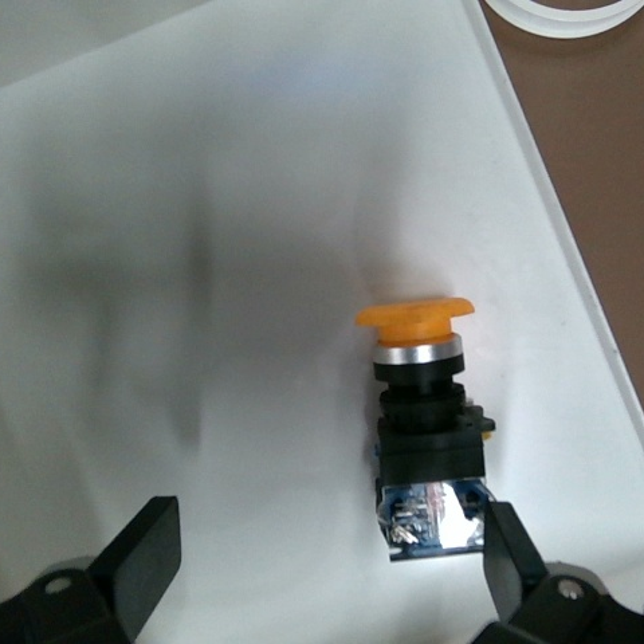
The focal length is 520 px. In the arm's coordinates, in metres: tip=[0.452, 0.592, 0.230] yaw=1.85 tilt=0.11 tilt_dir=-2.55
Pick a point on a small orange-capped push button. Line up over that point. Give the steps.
Small orange-capped push button: pixel (408, 322)
Spot straight below the gripper: (343, 485)
Error right in the image ≈ 0.023 m
Error up in the image ≈ 0.060 m
Image right, in the arm's axes = (cos(yaw), sin(yaw)) = (cos(1.85), sin(1.85)) = (-0.276, 0.961)
Image up, in the arm's axes = (-sin(yaw), cos(yaw)) = (-0.961, -0.276)
Move = error right × image right + error up × image up = 0.023 × (-0.276, 0.961) + 0.060 × (-0.961, -0.276) = (-0.064, 0.006) m
Target = tip + move = (0.452, 0.592) + (-0.064, 0.006) = (0.388, 0.598) m
Distance to move = √((-0.064)² + 0.006²) = 0.064 m
Lined up before the move (within 0.02 m)? 0.064 ≥ 0.02, so no
